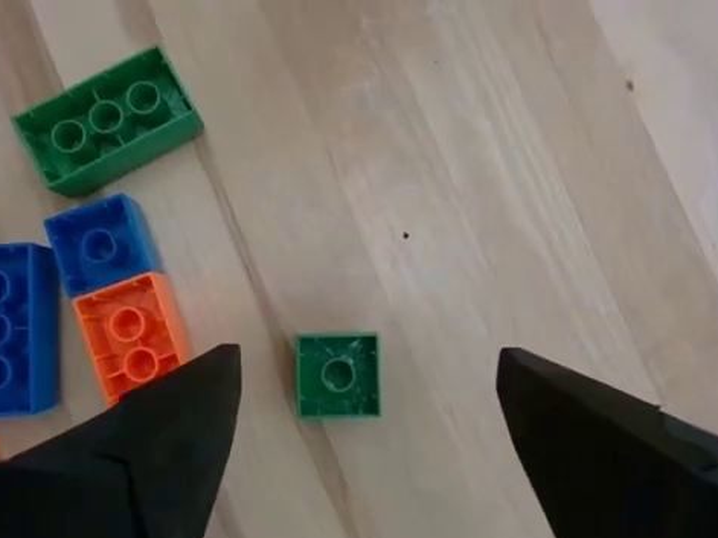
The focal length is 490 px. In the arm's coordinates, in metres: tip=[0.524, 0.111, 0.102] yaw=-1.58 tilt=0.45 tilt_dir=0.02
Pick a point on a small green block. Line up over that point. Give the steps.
Small green block: pixel (337, 375)
Going straight down, the gripper lands at: (359, 344)
Gap right in the picture ≈ -0.009 m
Gap up in the picture ≈ -0.012 m
Picture right, in the arm's axes = (cos(yaw), sin(yaw)) = (cos(-1.58), sin(-1.58)) = (-0.009, -1.000)
Picture up, in the arm's axes = (-sin(yaw), cos(yaw)) = (1.000, -0.009)
Move = gap right * picture right + gap up * picture up = -0.009 * (-0.009, -1.000) + (-0.012) * (1.000, -0.009) = (-0.012, 0.009) m
New position = tip + move = (0.524, 0.111) + (-0.012, 0.009) = (0.512, 0.120) m
Length of the move = sqrt((-0.012)^2 + 0.009^2) = 0.015 m
Lined up already (within 0.02 m)? 0.015 < 0.02, so yes
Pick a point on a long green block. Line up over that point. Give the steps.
Long green block: pixel (108, 119)
Going straight down, the gripper lands at: (359, 344)
Gap right in the picture ≈ -0.101 m
Gap up in the picture ≈ 0.090 m
Picture right, in the arm's axes = (cos(yaw), sin(yaw)) = (cos(-1.58), sin(-1.58)) = (-0.009, -1.000)
Picture up, in the arm's axes = (-sin(yaw), cos(yaw)) = (1.000, -0.009)
Move = gap right * picture right + gap up * picture up = -0.101 * (-0.009, -1.000) + 0.090 * (1.000, -0.009) = (0.091, 0.100) m
New position = tip + move = (0.524, 0.111) + (0.091, 0.100) = (0.615, 0.211) m
Length of the move = sqrt(0.091^2 + 0.100^2) = 0.135 m
Lined up already (within 0.02 m)? 0.135 >= 0.02, so no
